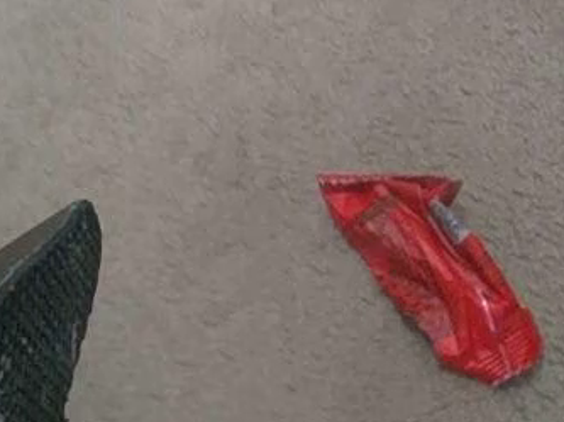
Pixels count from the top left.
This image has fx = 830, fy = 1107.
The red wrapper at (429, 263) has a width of 3 cm.
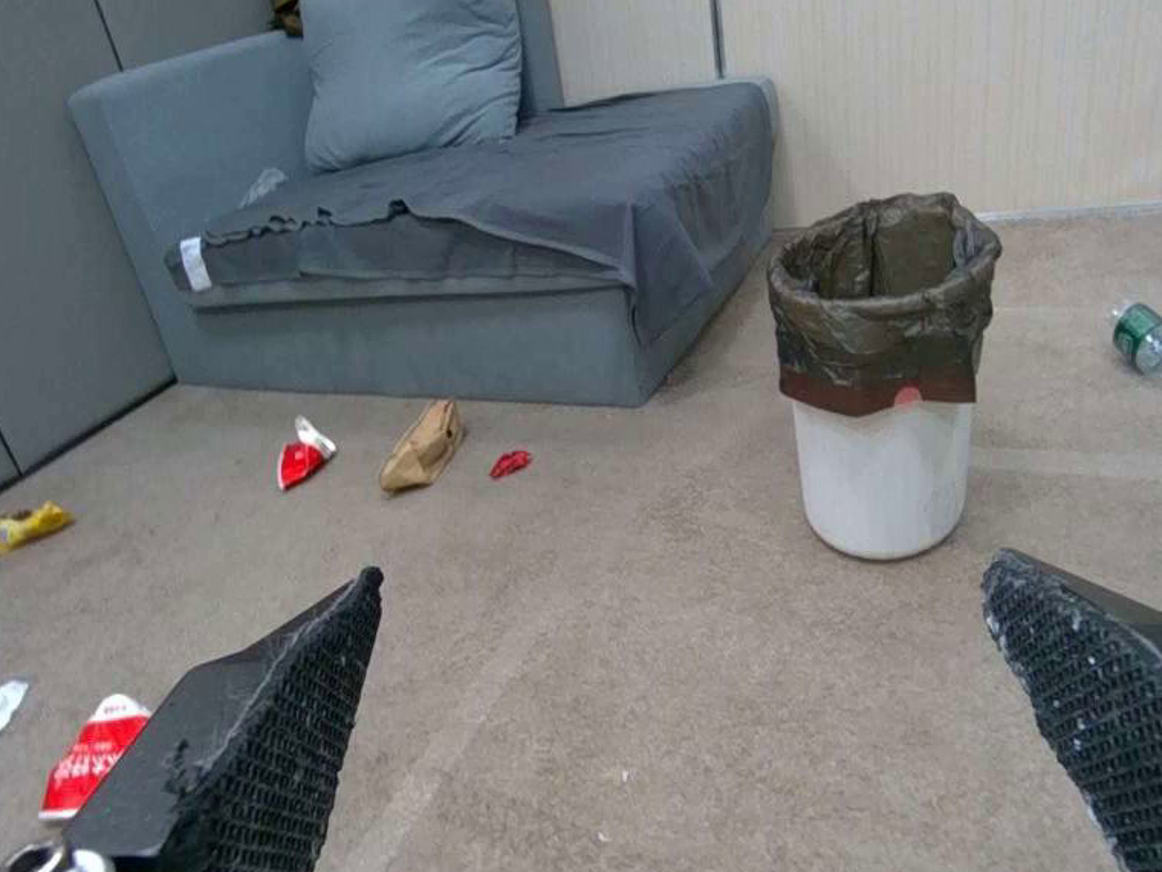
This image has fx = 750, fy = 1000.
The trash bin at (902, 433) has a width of 19 cm.
